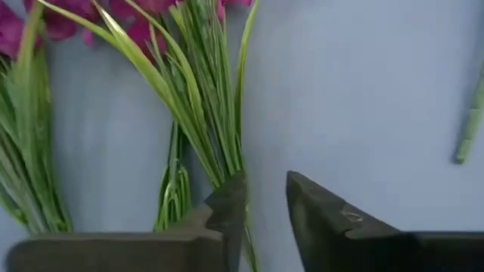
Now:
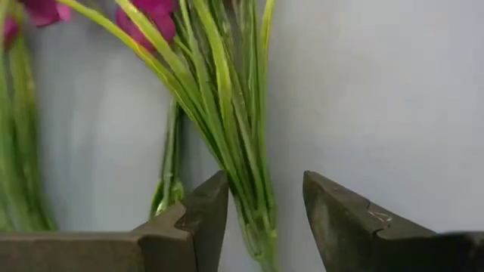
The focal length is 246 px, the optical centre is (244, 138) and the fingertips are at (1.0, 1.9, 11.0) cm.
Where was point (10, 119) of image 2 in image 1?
[30, 119]
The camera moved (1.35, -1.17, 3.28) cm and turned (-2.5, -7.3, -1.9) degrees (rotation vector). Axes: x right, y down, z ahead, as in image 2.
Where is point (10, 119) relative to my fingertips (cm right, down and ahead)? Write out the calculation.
Match in image 1: (30, 119)
Lens distortion: small
Corrected for the turn = (30, 119) rotated by (2.5, 7.3, 1.9) degrees = (80, 104)
Parallax in x = 80 - 10 = 70 px
Pixels from centre = 80 - 244 = -164 px
Depth = (focal length * move right - pixels from centre * move ahead) / parallax = (246 * 1.35 - (-164) * 3.28) / 70 = (332.1 - (-537.92)) / 70 = 870.02 / 70 = 12.4 cm
Right of the camera ~ -12.0 cm
Down from the camera ~ -1.0 cm
Offset = (right, down, depth) - fingertips = (-12.0, -1.0, 12.4) - (1.0, 1.9, 11.0) = (-13.0, -2.9, 1.4) cm
Would closing now pinch that exact spot? no
